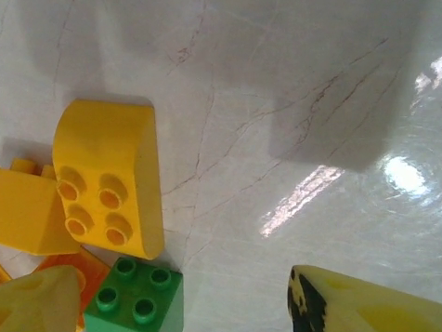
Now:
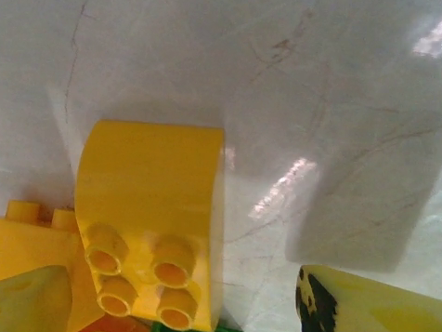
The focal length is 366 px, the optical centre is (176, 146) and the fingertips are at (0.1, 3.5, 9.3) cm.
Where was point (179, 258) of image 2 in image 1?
[116, 190]
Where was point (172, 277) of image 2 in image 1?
[112, 204]
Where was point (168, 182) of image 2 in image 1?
[111, 138]
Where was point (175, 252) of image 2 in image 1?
[113, 184]
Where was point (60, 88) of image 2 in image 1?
[50, 77]
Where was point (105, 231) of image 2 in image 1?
[70, 171]
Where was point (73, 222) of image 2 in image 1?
[53, 169]
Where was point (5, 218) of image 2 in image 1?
[8, 169]
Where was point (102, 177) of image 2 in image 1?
[70, 134]
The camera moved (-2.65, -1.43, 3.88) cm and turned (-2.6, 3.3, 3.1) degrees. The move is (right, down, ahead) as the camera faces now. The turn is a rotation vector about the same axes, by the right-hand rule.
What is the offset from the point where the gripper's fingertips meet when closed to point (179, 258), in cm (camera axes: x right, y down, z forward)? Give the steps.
Match in image 1: (116, 190)
Lens distortion: small
With the camera's turn undone = (116, 190) rotated by (2.6, -3.3, -3.1) degrees = (97, 177)
Shift in x = 97 − 179 = -82 px
Pixels from centre = 97 − 176 = -79 px
Depth = (focal length × move right − pixels from centre × move ahead) ÷ shift = (366 × (-2.65) − (-79) × 3.88) ÷ (-82) = (-969.9 − (-306.52)) ÷ (-82) = -663.38 ÷ (-82) = 8.1 cm
Right of the camera = (x − centre x) × depth ÷ focal length = (179 − 176) × 8.1 ÷ 366 = 0.1 cm
Down from the camera = (y − centre y) × depth ÷ focal length = (258 − 146) × 8.1 ÷ 366 = 2.5 cm
From the fingertips = (right, down, depth) − fingertips = (0.1, 2.5, 8.1) − (0.1, 3.5, 9.3) = (0.0, -1.0, -1.2) cm
Between the fingers? maybe
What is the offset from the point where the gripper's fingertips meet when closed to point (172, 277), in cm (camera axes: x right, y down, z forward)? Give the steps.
Match in image 1: (112, 204)
Lens distortion: small
With the camera's turn undone = (112, 204) rotated by (2.6, -3.3, -3.1) degrees = (93, 192)
Shift in y = 192 − 277 = -85 px
Pixels from centre = 192 − 146 = 46 px
Depth = (focal length × move down − pixels from centre × move ahead) ÷ shift = (366 × (-1.43) − 46 × 3.88) ÷ (-85) = (-523.38 − 178.48) ÷ (-85) = -701.86 ÷ (-85) = 8.3 cm
Right of the camera = (x − centre x) × depth ÷ focal length = (172 − 176) × 8.3 ÷ 366 = -0.1 cm
Down from the camera = (y − centre y) × depth ÷ focal length = (277 − 146) × 8.3 ÷ 366 = 3.0 cm
From the fingertips = (right, down, depth) − fingertips = (-0.1, 3.0, 8.3) − (0.1, 3.5, 9.3) = (-0.2, -0.5, -1.0) cm
Between the fingers? yes
